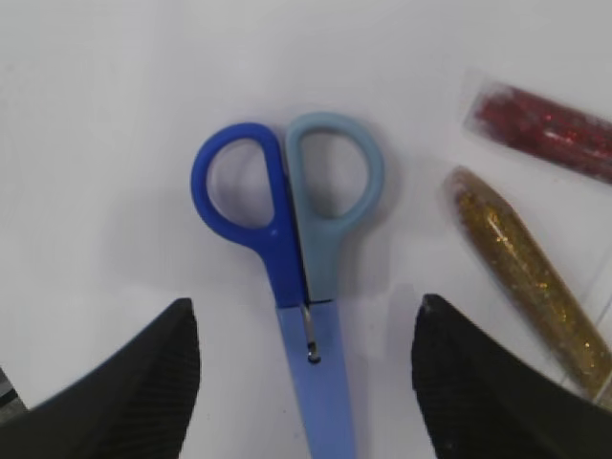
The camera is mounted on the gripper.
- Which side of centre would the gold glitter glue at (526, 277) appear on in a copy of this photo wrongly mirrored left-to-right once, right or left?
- Left.
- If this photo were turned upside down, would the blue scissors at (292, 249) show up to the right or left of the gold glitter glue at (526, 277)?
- Right.
